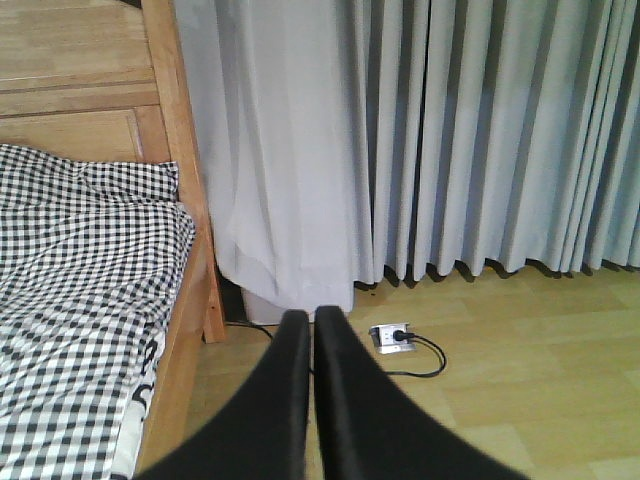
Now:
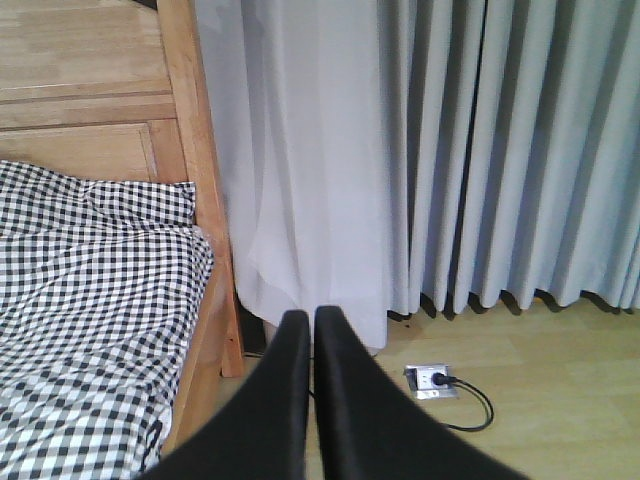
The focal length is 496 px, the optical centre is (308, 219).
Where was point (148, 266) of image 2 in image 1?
[138, 231]
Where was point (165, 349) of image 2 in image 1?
[157, 293]
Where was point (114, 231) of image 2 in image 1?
[106, 204]
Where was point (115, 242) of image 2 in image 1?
[108, 212]
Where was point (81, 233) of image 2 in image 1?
[78, 205]
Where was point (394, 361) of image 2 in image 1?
[361, 324]
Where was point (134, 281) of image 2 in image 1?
[127, 243]
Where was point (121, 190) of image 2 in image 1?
[111, 169]
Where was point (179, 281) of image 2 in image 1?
[166, 243]
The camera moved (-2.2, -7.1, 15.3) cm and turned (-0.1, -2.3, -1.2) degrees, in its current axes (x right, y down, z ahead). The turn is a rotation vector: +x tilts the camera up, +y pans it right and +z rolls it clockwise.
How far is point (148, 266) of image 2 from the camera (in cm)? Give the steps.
Match in image 1: (138, 231)
Lens distortion: small
Corrected for the turn = (138, 231) rotated by (0.1, 2.3, 1.2) degrees = (160, 227)
Disparity in y = 227 - 266 = -39 px
Pixels from centre = 227 - 219 = 8 px
Depth = (focal length * move down - pixels from centre * move ahead) / disparity = (496 * (-7.1) - 8 * 15.3) / (-39) = (-3521.6 - 122.4) / (-39) = -3644 / (-39) = 93.4 cm
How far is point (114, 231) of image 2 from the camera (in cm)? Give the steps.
Match in image 1: (106, 204)
Lens distortion: small
Corrected for the turn = (106, 204) rotated by (0.1, 2.3, 1.2) degrees = (129, 199)
Disparity in y = 199 - 231 = -32 px
Pixels from centre = 199 - 219 = -20 px
Depth = (focal length * move down - pixels from centre * move ahead) / disparity = (496 * (-7.1) - (-20) * 15.3) / (-32) = (-3521.6 - (-306)) / (-32) = -3215.6 / (-32) = 100.5 cm
